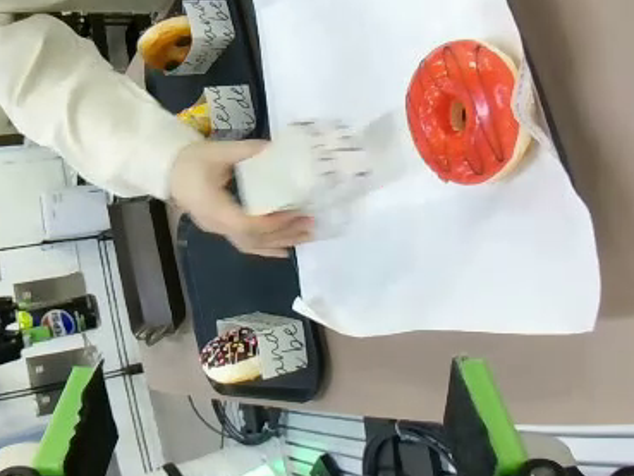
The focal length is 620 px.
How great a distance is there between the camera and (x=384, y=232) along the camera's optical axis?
19.23 inches

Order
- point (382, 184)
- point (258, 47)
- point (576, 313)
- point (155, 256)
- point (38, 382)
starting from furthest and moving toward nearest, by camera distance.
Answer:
point (38, 382)
point (155, 256)
point (258, 47)
point (382, 184)
point (576, 313)

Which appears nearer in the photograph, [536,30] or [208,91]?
[536,30]

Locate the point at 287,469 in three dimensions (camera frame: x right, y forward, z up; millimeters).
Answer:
(-47, 1078, -422)

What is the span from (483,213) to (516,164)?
0.170 ft

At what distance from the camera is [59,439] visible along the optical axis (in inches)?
4.61

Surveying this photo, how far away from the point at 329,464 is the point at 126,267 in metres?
0.539

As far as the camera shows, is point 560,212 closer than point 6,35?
Yes

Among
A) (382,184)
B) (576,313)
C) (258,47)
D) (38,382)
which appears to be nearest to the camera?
(576,313)

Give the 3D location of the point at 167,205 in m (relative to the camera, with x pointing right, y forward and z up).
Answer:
(-0.232, 0.950, 0.050)

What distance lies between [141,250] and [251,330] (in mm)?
468

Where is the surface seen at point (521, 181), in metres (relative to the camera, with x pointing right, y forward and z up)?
(0.128, 0.374, 0.034)

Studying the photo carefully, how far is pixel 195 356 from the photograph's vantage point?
0.945m

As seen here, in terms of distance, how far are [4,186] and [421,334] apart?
4342mm

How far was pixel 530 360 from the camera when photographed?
1.346 feet

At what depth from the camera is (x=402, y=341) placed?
52.4 cm

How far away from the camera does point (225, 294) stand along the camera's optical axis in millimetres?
809

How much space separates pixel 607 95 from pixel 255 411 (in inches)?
36.16

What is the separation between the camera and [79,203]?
3.736 m

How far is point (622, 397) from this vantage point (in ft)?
1.146

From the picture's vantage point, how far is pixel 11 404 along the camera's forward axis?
3903 mm

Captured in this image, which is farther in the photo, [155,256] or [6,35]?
[155,256]

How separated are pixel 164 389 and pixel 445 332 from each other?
0.769 m
